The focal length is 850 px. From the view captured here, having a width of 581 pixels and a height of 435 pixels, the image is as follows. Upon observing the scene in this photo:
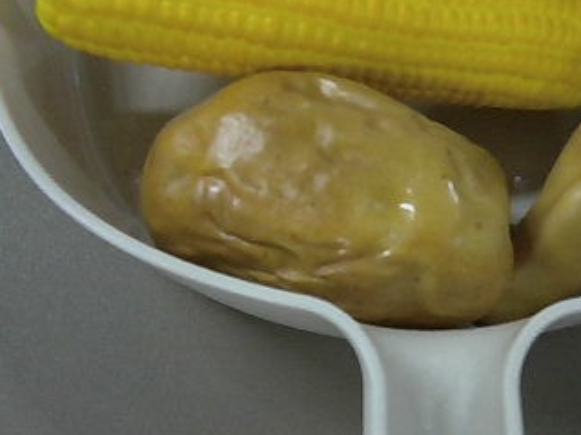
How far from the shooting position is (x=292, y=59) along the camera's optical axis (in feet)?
0.672

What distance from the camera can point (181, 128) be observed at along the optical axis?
198mm

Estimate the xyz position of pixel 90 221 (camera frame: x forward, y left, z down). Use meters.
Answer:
(0.182, 0.041, 0.001)

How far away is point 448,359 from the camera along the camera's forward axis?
6.18 inches

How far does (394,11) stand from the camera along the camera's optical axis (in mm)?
202

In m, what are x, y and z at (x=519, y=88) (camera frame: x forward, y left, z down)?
(0.217, -0.059, -0.033)

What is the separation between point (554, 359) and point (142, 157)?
125mm

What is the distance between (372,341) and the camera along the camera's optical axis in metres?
0.161

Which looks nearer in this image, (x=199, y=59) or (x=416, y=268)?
(x=416, y=268)

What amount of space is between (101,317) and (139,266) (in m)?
0.017

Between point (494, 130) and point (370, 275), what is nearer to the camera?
point (370, 275)

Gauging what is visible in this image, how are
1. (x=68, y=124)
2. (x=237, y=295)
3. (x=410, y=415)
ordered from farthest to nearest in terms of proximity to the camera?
1. (x=68, y=124)
2. (x=237, y=295)
3. (x=410, y=415)

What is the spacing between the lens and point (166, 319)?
23.2 cm

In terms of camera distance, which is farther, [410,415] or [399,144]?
[399,144]

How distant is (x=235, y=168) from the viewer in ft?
0.624

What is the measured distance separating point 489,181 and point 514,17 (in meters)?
0.044

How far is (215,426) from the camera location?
0.222 metres

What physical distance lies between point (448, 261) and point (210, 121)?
0.062 metres

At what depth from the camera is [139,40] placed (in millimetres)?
202

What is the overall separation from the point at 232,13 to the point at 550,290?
10.1 centimetres

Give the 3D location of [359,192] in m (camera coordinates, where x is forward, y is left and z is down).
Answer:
(0.187, -0.015, -0.006)

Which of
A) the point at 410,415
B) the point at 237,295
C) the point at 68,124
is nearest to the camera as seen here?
the point at 410,415
